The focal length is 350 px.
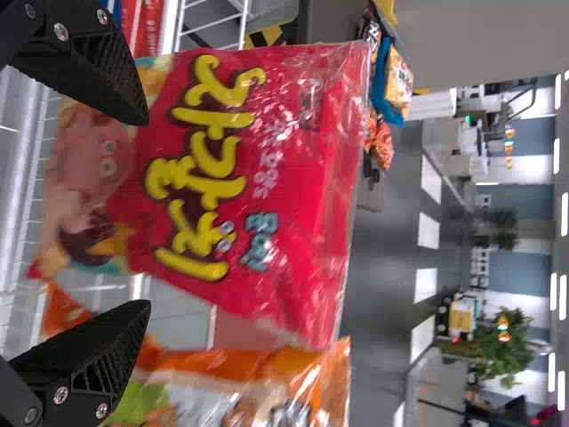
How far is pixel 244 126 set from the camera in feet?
0.62

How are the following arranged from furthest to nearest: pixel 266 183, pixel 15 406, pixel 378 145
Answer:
1. pixel 378 145
2. pixel 266 183
3. pixel 15 406

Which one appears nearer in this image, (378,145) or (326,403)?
(326,403)

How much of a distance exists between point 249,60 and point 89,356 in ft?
0.56

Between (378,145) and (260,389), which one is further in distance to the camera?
(378,145)

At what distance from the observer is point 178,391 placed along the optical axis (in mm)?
194

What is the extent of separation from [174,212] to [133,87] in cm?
6.8

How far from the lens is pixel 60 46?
0.10m

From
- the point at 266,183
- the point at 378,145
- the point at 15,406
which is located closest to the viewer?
the point at 15,406

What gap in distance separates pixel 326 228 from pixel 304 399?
94mm

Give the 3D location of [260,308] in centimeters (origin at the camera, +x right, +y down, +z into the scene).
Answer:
(-1.4, 5.0, 18.1)

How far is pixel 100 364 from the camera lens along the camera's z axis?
10.8 cm

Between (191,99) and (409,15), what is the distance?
149.6 cm

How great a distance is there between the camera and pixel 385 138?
1.32m

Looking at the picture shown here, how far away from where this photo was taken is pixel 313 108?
196 mm

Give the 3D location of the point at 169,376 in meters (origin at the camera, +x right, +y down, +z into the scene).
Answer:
(-0.068, 0.094, 0.198)

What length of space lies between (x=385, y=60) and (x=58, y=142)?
3.980 feet

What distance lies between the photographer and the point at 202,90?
0.20 m

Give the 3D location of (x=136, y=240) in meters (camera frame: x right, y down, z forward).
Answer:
(-0.086, 0.017, 0.198)

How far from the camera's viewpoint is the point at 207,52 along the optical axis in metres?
0.20

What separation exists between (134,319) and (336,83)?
0.16 metres

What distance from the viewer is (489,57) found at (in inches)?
62.94

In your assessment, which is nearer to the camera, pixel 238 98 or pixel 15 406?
pixel 15 406
